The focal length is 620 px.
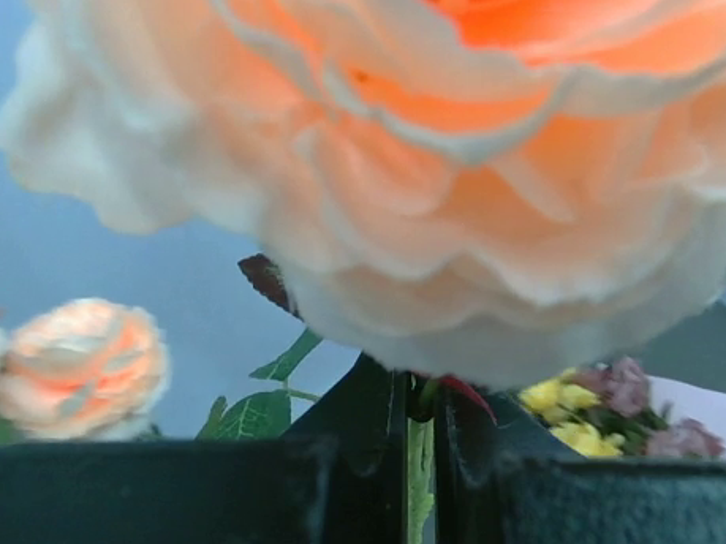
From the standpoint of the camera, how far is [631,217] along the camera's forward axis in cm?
5.8

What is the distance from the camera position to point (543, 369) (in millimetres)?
69

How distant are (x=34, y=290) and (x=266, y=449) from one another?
0.55 meters

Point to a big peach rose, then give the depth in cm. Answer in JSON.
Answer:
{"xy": [443, 111], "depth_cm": 5.8}

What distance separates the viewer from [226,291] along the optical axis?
0.61 meters

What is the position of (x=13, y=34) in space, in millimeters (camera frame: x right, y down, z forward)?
(-230, -158, 422)

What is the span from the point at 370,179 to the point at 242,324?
0.60 meters

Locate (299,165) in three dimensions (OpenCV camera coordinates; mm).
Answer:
(-6, -11, 62)

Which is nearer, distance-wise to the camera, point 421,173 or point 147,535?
point 147,535

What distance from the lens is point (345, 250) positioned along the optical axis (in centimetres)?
6.3

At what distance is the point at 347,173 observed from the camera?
61 mm

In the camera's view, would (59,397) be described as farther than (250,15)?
Yes

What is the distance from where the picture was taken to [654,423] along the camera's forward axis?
0.62 meters

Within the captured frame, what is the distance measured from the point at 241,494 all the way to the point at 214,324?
24.08 inches

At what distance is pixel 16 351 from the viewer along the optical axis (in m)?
0.29

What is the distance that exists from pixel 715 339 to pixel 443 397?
782mm

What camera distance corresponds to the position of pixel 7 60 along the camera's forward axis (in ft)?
1.41

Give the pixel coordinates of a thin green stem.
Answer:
(421, 483)

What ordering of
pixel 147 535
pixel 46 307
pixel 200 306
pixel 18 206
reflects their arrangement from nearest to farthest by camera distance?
pixel 147 535, pixel 18 206, pixel 46 307, pixel 200 306
